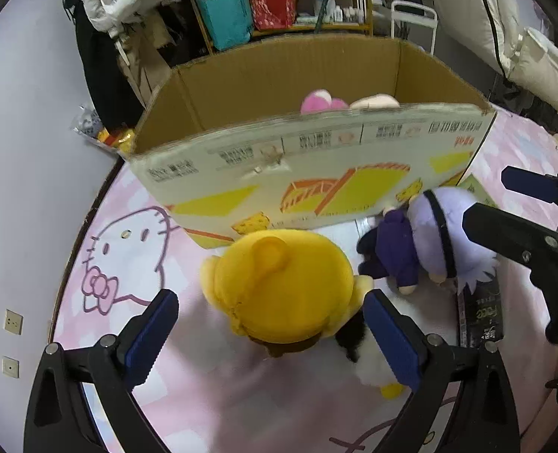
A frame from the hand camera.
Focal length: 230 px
### What is the true 3D distance from point (456, 194) to point (306, 183), in inches?
4.0 inches

### Compute the depth of point (422, 208) in camera coordinates. I need it in inches.
5.1 inches

### Point (296, 124) and point (292, 273): which of them is farther from the lens?
point (292, 273)

### Range to point (110, 63), in inches?
20.3 inches

